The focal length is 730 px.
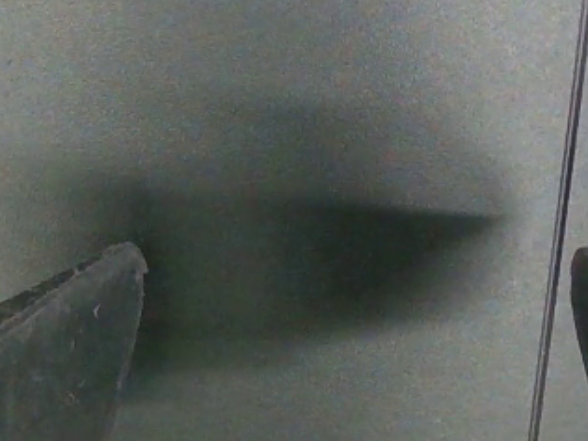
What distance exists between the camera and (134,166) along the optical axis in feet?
0.499

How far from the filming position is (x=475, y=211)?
6.36 inches

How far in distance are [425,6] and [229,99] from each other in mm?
45

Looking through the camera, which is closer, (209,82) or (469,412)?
(209,82)

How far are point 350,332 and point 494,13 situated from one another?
77 millimetres

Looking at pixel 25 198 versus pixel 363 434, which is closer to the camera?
pixel 25 198

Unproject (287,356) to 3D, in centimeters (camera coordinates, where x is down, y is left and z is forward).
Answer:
(3.0, 0.1, 16.8)

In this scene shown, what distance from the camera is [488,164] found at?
0.520ft

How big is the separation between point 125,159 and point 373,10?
2.30 inches

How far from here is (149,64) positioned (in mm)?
146

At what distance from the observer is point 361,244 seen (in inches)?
6.36

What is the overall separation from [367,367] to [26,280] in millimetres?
76

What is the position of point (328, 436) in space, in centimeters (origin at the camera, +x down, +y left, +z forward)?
(5.1, -0.8, 17.5)

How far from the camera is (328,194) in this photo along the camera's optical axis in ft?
0.516

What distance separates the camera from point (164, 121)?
15.0cm

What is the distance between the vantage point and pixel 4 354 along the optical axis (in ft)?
0.339

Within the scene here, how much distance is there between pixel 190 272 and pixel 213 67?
4.4 cm

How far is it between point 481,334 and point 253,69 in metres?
0.081

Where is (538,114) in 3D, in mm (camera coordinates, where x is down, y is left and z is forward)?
(-24, -54, 156)

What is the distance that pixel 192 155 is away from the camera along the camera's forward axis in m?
0.152

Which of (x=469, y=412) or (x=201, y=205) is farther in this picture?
(x=469, y=412)
